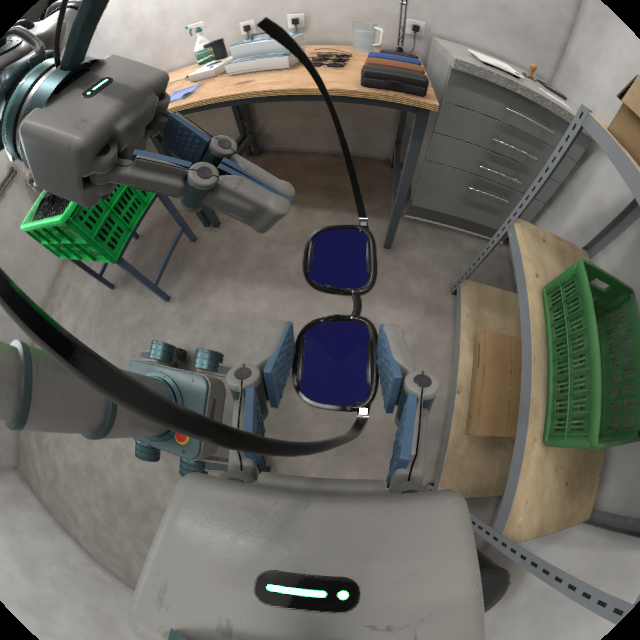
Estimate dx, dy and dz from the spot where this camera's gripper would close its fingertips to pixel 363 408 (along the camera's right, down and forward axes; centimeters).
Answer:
(1.6, 3.1, 0.0)

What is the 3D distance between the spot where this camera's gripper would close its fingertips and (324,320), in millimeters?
27

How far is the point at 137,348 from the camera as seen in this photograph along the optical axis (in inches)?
41.60

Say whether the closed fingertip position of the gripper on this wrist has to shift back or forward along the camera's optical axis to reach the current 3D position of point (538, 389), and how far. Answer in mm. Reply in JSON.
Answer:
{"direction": "forward", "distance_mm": 288}

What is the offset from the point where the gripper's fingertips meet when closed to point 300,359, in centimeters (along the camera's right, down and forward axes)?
(-1.9, 0.5, 1.4)

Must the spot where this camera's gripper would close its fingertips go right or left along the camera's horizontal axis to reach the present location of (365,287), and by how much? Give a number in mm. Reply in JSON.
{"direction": "right", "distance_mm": 21}

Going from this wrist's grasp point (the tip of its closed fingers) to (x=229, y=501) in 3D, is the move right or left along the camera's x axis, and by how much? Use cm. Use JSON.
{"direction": "left", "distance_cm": 2.8}

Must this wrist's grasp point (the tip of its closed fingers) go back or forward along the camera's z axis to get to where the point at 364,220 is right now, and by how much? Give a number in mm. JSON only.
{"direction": "forward", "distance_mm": 41}

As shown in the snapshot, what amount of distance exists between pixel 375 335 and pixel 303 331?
0.142 feet

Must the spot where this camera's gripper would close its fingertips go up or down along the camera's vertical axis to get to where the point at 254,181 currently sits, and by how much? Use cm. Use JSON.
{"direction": "up", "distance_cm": 8.8}

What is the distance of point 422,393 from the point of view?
0.09 m

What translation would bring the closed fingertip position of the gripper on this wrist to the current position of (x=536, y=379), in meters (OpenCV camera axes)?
(0.489, 0.118, 0.296)

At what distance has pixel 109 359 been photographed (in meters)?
1.04

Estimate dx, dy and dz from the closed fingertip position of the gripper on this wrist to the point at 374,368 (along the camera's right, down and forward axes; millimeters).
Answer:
(23, 10, 8)

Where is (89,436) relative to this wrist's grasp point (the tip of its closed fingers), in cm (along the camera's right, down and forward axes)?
(-46.0, 21.0, 18.6)

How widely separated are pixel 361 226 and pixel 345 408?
0.13m

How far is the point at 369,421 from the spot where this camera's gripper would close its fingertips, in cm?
88.1

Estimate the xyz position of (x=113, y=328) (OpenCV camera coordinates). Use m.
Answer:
(-1.146, 0.047, 1.102)

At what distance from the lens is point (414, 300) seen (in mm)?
1067
